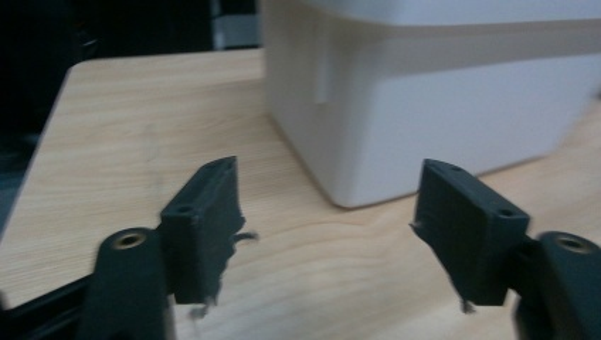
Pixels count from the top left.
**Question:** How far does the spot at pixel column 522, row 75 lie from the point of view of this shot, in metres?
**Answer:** 0.180 metres.

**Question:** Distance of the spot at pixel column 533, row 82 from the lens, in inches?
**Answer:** 7.4 inches.

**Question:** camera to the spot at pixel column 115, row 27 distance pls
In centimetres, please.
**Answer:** 143.6 centimetres.

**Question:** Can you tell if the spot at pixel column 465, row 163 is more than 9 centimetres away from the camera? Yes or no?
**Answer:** Yes.

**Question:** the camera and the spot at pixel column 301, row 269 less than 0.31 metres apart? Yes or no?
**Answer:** Yes.

